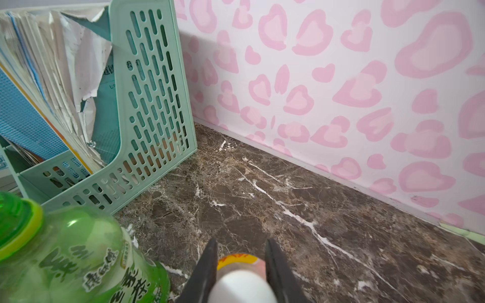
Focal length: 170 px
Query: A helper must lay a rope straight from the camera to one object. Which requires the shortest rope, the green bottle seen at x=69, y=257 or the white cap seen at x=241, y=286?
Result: the white cap
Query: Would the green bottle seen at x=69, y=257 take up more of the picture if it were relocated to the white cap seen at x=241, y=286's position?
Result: yes
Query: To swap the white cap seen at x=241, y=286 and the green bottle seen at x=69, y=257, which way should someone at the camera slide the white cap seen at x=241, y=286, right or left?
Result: left
